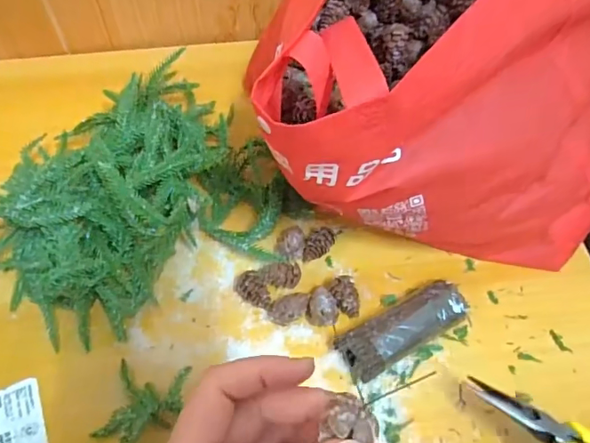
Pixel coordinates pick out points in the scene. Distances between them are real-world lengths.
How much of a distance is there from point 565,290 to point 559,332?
0.041 m

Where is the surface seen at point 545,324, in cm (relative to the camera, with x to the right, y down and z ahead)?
(20.8, 8.6, 42.1)

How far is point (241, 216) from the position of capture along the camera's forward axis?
477mm

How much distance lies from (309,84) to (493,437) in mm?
283

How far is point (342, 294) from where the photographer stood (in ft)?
1.346

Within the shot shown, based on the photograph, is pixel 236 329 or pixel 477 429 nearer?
pixel 477 429

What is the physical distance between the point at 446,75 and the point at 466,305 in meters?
0.200

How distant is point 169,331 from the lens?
40.9cm

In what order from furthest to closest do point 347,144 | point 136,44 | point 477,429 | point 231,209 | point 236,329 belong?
point 136,44 → point 231,209 → point 236,329 → point 477,429 → point 347,144

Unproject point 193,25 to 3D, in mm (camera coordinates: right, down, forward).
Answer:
(-129, -246, 626)

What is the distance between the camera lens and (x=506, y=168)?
38.0cm

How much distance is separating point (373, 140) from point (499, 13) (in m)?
0.109

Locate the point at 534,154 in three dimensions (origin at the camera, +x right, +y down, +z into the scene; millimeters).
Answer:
(181, -50, 384)

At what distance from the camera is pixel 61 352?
39.2 centimetres

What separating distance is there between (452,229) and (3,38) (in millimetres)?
564

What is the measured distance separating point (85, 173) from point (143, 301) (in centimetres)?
11.8

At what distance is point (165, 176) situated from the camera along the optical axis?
1.385ft

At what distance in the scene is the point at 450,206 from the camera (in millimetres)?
386

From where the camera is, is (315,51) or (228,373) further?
(315,51)

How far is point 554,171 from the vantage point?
0.399m

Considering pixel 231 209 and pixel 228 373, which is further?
pixel 231 209

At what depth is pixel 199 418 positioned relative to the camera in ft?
0.613

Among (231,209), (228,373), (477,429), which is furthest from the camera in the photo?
(231,209)
